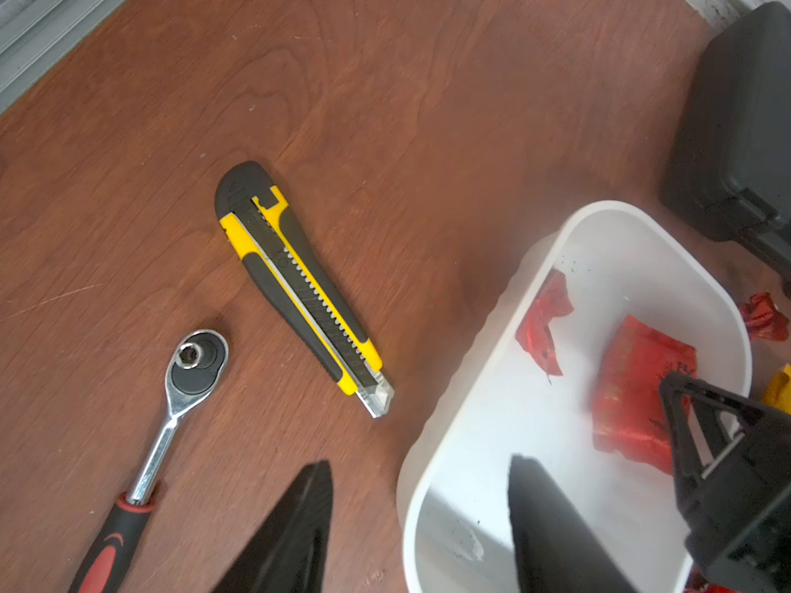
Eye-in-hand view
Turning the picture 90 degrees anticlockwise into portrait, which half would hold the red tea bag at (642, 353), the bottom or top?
top
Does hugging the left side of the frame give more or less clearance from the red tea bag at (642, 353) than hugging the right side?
more
